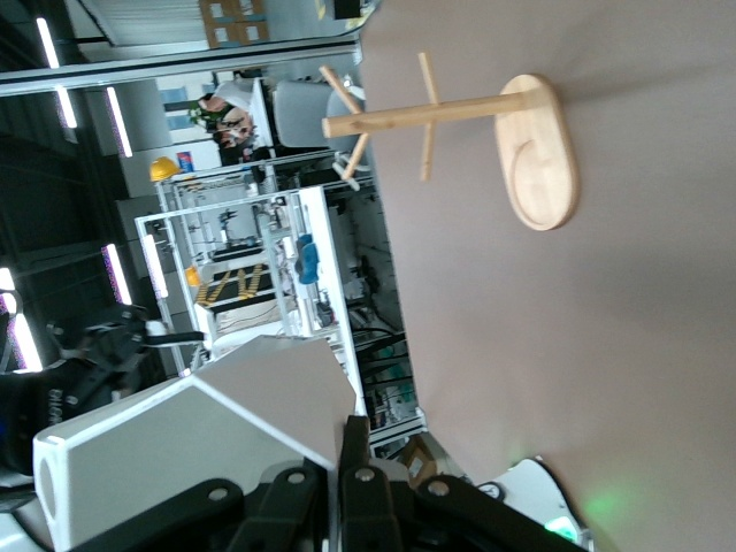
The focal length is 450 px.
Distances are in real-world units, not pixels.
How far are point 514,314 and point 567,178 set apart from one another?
291mm

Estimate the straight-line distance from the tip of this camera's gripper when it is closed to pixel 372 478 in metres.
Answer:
0.050

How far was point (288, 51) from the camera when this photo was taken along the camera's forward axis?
1.128 meters

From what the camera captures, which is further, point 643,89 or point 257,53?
point 257,53

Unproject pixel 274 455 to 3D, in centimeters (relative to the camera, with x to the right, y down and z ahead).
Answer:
(-4.0, 7.4, 18.4)

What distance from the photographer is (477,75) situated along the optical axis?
0.725m

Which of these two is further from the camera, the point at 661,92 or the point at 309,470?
the point at 661,92

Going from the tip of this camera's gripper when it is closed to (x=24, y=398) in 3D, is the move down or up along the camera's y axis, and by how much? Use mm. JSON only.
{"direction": "down", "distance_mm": 22}

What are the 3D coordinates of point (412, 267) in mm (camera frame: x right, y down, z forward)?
(115, -29, 1238)

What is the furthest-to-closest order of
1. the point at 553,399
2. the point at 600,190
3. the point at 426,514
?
1. the point at 553,399
2. the point at 600,190
3. the point at 426,514

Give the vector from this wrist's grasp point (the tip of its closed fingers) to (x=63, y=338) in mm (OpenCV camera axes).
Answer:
(-225, -13, 174)

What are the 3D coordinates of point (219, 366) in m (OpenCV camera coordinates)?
(-0.053, 0.031, 0.156)

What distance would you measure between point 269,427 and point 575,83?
56.5cm

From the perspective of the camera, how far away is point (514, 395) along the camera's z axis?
34.06 inches

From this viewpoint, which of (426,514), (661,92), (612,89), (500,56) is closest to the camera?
(426,514)

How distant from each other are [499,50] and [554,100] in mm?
146

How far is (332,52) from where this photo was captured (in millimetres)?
1171

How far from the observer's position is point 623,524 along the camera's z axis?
64.6 centimetres

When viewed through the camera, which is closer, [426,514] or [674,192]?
[426,514]

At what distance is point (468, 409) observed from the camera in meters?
1.097

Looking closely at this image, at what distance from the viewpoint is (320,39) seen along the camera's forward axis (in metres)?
1.155

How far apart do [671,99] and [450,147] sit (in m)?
0.468

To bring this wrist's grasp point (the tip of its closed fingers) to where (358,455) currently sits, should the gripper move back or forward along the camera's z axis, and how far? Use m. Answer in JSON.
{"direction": "back", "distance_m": 0.033}

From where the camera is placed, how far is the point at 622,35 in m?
0.462

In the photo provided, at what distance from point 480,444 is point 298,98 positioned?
1.682 metres

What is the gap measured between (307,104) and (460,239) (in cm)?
143.7

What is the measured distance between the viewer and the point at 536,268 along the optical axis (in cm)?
70.0
